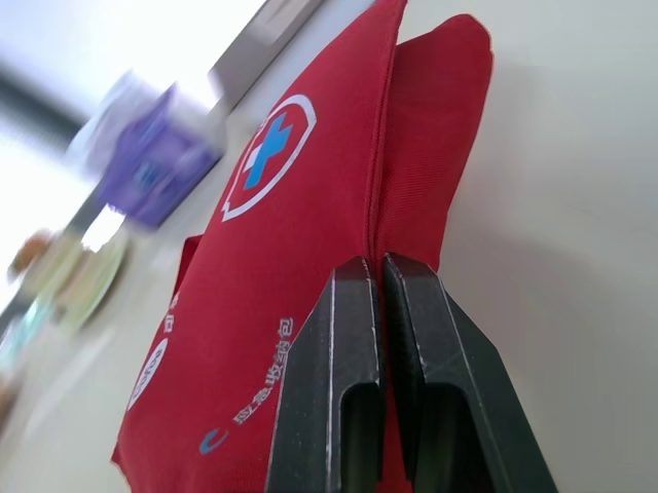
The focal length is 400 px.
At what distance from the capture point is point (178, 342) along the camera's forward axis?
0.169 metres

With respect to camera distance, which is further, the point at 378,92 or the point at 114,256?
the point at 114,256

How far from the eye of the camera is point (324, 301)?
7.2cm

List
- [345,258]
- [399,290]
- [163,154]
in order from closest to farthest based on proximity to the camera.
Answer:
1. [399,290]
2. [345,258]
3. [163,154]

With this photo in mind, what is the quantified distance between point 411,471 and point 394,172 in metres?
0.071

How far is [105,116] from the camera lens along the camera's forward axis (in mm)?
364

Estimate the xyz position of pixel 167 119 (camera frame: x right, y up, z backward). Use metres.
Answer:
(-0.155, 0.120, -0.374)

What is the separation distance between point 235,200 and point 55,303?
329 millimetres

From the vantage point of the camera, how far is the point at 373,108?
116 mm

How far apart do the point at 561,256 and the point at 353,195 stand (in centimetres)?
7.2

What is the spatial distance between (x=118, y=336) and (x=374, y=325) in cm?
36.0

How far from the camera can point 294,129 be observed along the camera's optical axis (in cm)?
16.4

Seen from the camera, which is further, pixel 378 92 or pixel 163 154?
pixel 163 154

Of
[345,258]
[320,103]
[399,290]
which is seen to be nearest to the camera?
[399,290]

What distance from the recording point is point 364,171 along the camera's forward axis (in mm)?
107

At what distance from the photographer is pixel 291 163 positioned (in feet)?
0.500

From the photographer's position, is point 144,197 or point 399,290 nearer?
point 399,290

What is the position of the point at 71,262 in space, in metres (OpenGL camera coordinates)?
(-0.268, -0.016, -0.406)

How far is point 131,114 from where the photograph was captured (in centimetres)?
36.6

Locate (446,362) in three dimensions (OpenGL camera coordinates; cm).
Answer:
(1.8, -1.8, -6.1)

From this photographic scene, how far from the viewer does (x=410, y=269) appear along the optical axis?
79mm

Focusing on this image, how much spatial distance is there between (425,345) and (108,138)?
0.400 metres

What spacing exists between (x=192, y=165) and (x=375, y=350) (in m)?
0.362
